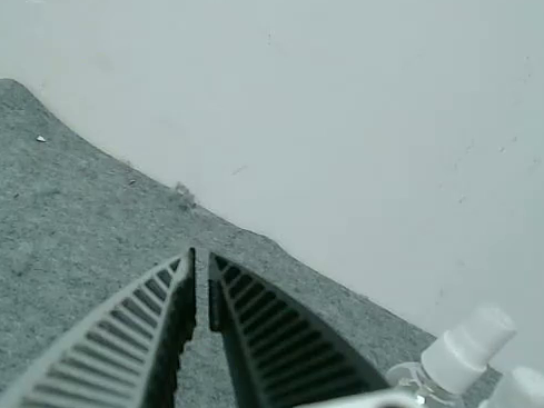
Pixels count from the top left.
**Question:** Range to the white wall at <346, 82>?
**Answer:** approx. 44.2 centimetres

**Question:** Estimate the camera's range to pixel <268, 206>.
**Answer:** approx. 50.6 centimetres

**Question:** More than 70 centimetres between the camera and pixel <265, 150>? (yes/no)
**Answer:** no

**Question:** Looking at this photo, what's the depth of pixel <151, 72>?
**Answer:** approx. 48.6 centimetres

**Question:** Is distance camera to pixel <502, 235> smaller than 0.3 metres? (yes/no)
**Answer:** no

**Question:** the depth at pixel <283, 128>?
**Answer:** approx. 47.3 centimetres

